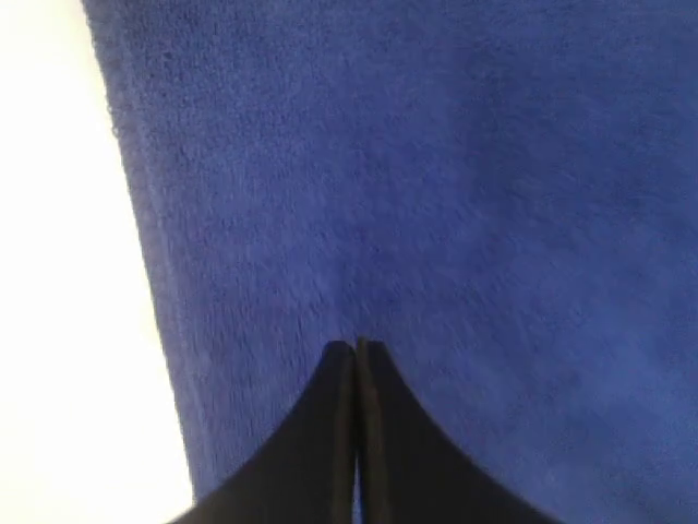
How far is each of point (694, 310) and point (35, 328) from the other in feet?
0.576

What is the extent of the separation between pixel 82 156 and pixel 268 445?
9.7cm

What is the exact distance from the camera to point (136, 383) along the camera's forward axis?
0.146m

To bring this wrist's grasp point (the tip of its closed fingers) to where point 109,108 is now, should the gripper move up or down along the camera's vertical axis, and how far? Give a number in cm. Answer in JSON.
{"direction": "up", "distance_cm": 6.4}

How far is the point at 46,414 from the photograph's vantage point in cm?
14.6

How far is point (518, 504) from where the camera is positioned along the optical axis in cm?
6.2

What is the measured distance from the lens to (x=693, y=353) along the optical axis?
14.8 centimetres

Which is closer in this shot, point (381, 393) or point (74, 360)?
point (381, 393)

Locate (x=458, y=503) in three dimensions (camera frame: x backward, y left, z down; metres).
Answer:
(-0.062, -0.013, 0.031)

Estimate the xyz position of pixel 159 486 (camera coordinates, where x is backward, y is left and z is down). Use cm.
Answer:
(-15.0, 5.2, 6.9)

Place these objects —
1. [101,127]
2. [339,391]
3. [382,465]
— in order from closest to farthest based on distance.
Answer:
1. [382,465]
2. [339,391]
3. [101,127]

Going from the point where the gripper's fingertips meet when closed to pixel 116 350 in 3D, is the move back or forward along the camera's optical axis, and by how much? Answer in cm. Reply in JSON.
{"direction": "forward", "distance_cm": 2.5}

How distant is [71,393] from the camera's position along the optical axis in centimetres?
14.5

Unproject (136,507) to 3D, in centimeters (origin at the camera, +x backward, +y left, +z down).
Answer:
(-15.0, 5.8, 7.5)

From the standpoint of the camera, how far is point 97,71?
0.136 m

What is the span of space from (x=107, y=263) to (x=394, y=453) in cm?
9.9

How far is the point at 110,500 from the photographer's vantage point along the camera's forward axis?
0.150 m

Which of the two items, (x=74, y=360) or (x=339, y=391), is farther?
(x=74, y=360)

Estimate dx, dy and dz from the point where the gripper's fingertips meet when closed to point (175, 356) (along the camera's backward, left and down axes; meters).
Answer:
(-0.022, 0.047, -0.001)

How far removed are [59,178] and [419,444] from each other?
4.46 inches

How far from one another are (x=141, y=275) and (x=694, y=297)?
0.148 meters

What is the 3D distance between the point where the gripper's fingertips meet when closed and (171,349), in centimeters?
5.3

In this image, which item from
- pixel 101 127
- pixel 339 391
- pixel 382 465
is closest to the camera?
pixel 382 465

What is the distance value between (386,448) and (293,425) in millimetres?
15

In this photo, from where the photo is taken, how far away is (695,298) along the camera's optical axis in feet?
0.478

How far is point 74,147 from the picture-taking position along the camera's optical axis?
13.8cm

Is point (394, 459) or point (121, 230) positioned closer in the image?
point (394, 459)
